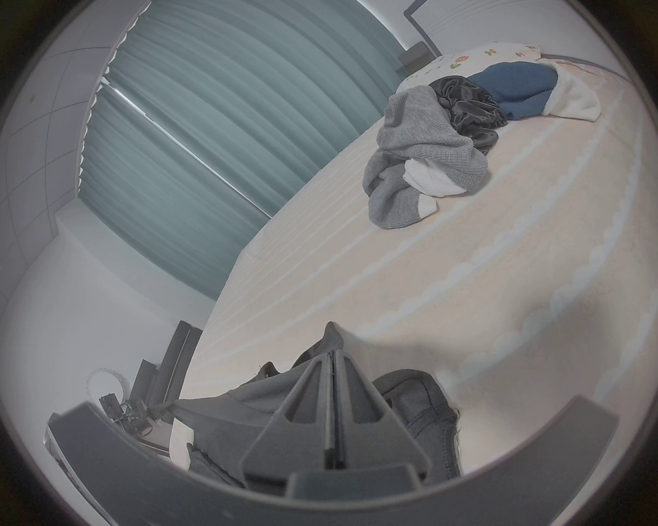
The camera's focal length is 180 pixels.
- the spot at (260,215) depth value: 153.7 cm.
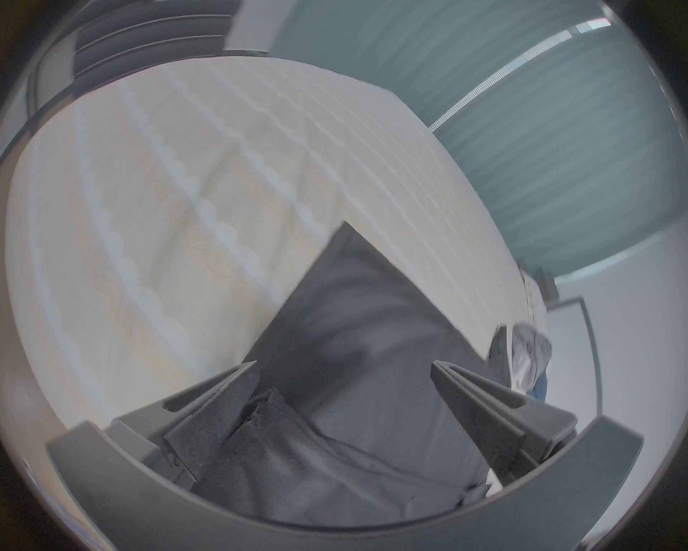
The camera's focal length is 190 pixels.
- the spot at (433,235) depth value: 33.0 cm.
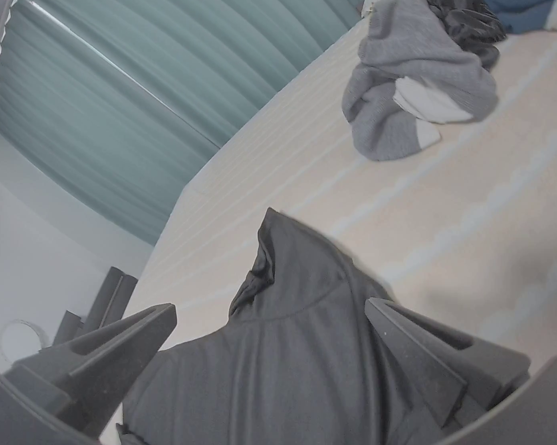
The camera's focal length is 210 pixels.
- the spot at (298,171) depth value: 37.0 cm.
